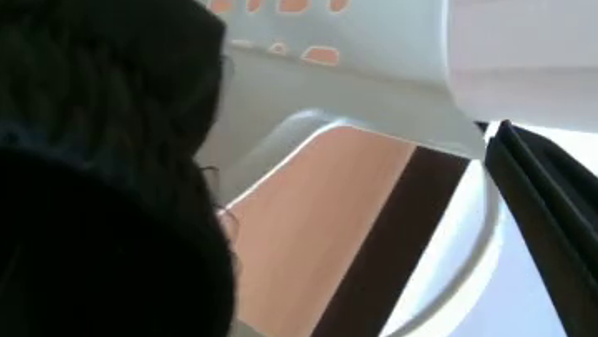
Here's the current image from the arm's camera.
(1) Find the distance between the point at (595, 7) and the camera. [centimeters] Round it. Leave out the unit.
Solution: 58
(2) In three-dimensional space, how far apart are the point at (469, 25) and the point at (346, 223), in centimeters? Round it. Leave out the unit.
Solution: 32
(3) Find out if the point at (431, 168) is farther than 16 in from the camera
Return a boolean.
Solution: True
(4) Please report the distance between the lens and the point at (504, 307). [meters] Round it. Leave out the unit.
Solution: 0.65
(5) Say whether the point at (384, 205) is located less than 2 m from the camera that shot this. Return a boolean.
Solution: True
